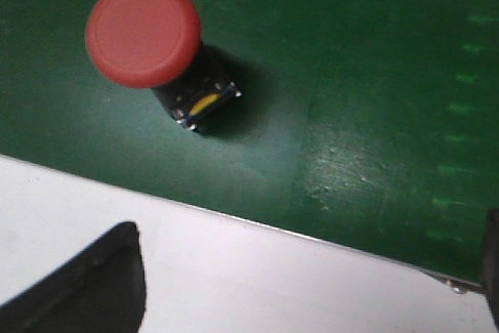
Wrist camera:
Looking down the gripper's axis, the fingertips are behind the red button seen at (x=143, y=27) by 7 cm.
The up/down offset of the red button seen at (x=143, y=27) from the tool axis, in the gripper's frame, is 4 cm up.
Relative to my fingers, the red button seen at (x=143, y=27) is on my left.
